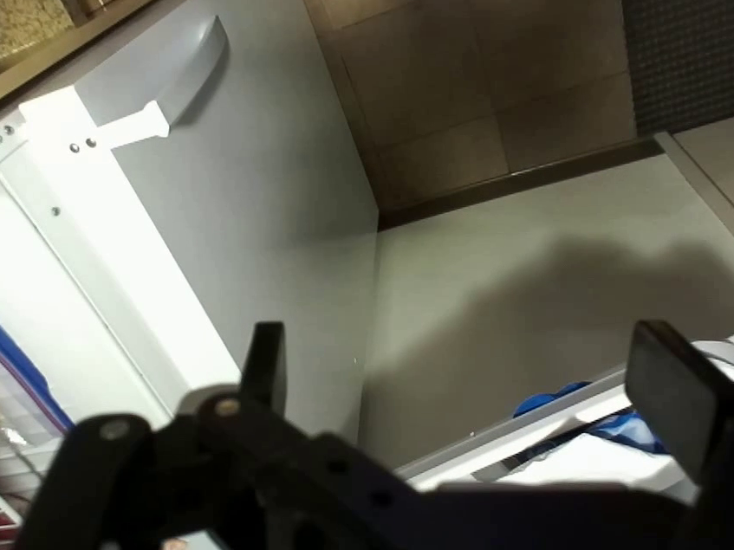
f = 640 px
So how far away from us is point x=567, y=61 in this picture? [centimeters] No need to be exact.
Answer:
Roughly 171 centimeters.
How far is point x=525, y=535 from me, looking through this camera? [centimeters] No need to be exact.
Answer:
Roughly 8 centimeters.
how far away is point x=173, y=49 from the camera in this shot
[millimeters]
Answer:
Roughly 781 millimeters.
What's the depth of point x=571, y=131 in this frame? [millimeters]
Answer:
Roughly 1818 millimeters.
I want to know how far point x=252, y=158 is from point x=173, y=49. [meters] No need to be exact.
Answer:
Roughly 0.22 meters.
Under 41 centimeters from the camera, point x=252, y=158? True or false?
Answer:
False.
